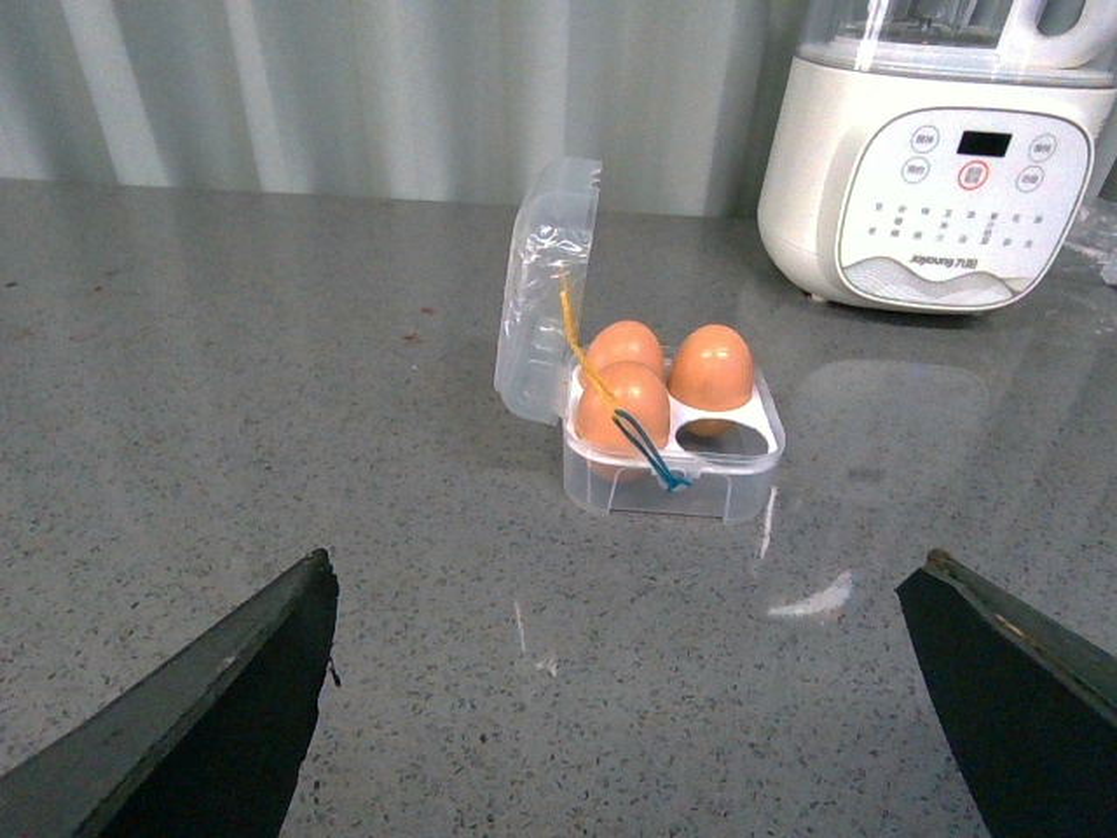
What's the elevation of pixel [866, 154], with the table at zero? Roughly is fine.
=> Its height is 5 in.
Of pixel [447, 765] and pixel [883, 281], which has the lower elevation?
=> It's pixel [447, 765].
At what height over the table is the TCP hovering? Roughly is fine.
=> The drop is 5 in.
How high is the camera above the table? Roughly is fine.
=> It's 8 in up.
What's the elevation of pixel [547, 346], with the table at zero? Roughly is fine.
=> Its height is 3 in.
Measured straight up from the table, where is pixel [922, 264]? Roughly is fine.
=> Its height is 2 in.
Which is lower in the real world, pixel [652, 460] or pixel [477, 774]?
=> Pixel [477, 774] is lower.
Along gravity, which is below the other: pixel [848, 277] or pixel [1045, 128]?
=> It's pixel [848, 277].
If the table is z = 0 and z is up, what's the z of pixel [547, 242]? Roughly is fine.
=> Its height is 5 in.
